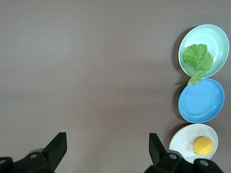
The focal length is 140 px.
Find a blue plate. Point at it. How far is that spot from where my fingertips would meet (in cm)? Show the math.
Where the fingertips would meet: at (107, 140), depth ≈ 16.4 cm
Blue plate: at (201, 100), depth ≈ 59.2 cm
Ahead = object depth - fingertip depth = 59.2 - 16.4 = 42.8 cm
Right of the fingertips ≈ 37.1 cm
Down from the fingertips ≈ -0.7 cm
Total distance = sqrt(ahead^2 + right^2 + down^2) = sqrt(42.8^2 + 37.1^2 + (-0.7)^2) = 56.6 cm
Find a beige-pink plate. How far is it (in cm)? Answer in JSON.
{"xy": [183, 141], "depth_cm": 63.7}
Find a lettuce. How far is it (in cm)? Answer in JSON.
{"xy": [197, 58], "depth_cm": 53.3}
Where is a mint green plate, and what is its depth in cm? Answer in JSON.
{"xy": [218, 36], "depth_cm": 52.1}
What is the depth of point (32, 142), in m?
0.593
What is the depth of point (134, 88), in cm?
56.5
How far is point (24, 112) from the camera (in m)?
0.559
